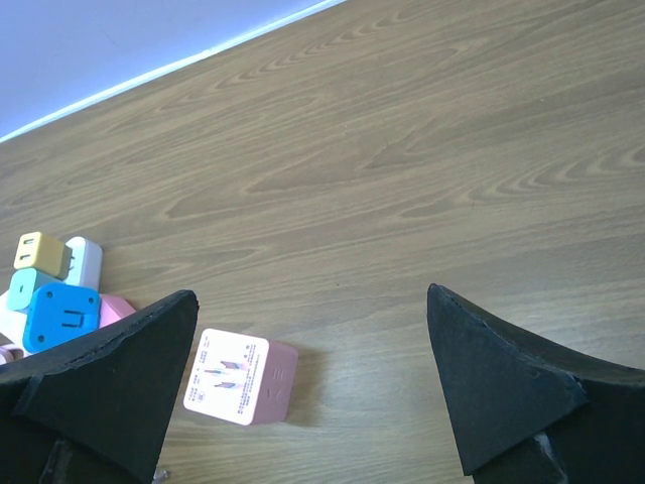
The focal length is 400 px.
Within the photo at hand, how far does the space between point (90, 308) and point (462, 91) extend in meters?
0.41

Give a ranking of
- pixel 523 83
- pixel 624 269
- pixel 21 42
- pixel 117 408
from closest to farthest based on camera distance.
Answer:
1. pixel 117 408
2. pixel 624 269
3. pixel 523 83
4. pixel 21 42

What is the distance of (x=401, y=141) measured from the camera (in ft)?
1.22

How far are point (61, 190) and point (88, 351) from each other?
58.1 cm

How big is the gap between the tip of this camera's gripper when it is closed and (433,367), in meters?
0.18

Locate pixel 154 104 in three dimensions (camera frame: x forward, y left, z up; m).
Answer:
(0.551, 0.237, 0.196)

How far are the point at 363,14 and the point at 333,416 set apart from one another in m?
0.43

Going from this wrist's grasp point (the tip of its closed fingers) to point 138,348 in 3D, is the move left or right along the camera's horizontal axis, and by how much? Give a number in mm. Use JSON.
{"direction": "left", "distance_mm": 44}

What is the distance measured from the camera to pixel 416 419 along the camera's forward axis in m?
0.28

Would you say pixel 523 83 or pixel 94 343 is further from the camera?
pixel 523 83

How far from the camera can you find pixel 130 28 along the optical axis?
20.83 inches

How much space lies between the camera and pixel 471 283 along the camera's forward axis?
0.988 ft

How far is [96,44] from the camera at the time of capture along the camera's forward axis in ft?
1.80

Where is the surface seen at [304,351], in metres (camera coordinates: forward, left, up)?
(0.333, 0.016, -0.089)

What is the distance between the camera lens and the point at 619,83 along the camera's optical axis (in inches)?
12.33

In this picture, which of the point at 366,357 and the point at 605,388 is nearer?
the point at 605,388

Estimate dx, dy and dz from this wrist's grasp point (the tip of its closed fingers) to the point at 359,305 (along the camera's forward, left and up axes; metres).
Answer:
(0.180, -0.034, -0.030)

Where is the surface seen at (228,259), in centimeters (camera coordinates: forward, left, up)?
(40.0, 9.7, -1.5)

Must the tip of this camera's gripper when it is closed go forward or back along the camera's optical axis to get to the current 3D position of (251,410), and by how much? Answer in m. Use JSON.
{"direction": "forward", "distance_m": 0.121}

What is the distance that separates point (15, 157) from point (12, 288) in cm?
37.9

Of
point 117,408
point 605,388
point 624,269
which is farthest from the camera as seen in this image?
point 624,269

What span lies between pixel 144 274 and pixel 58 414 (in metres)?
0.39

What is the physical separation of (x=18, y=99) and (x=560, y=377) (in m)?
0.82

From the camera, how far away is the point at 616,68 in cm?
31.8

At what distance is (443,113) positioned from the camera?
1.198 feet

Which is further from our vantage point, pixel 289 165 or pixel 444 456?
pixel 289 165

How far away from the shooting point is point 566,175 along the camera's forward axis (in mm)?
302
